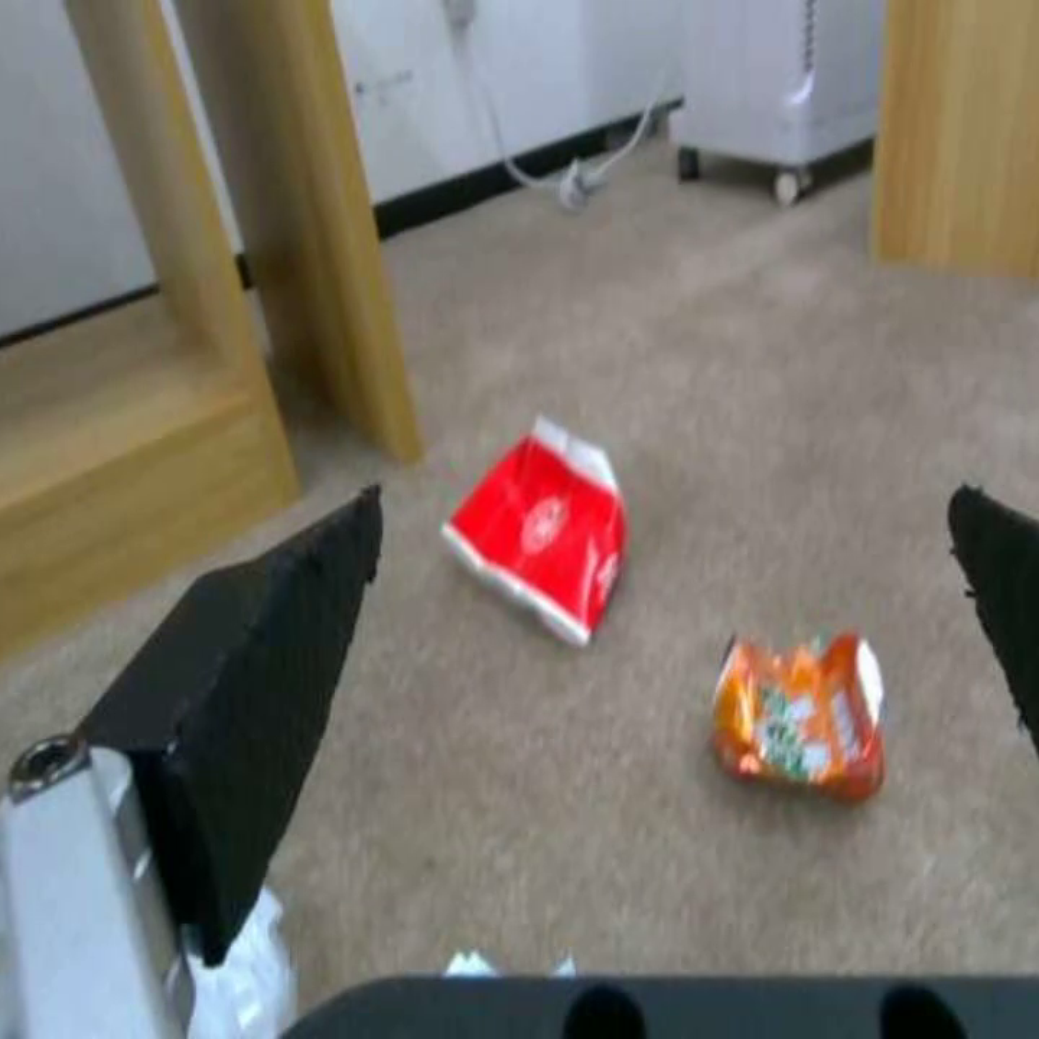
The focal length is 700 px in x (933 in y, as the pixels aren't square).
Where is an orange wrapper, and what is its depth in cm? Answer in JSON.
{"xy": [800, 716], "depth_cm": 39.3}
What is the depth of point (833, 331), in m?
0.809
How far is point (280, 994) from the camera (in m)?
0.309
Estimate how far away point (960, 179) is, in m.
0.855
